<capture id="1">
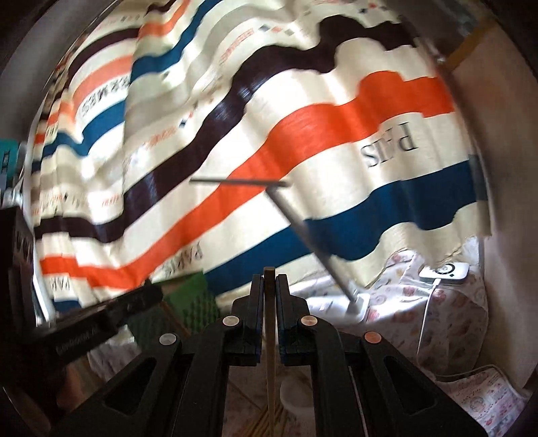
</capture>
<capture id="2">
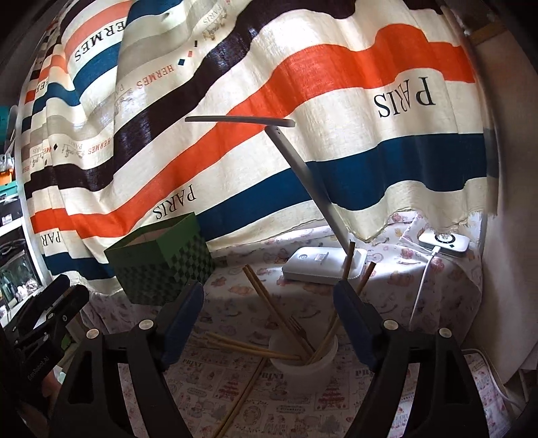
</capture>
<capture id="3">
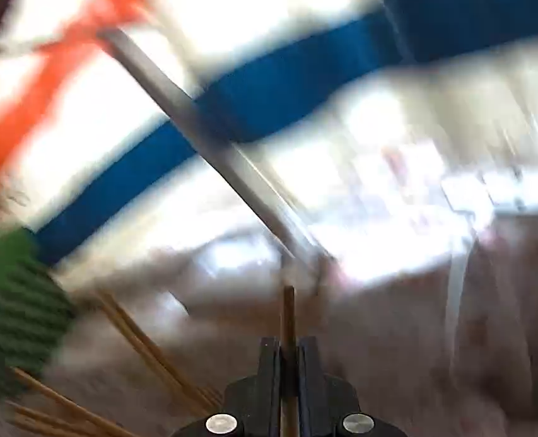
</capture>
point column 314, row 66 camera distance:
262mm.
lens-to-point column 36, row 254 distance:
388mm.
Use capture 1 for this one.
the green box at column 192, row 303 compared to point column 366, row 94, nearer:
Point column 366, row 94.
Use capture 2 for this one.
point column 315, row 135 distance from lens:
232mm.
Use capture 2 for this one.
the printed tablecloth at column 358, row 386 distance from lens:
232mm.
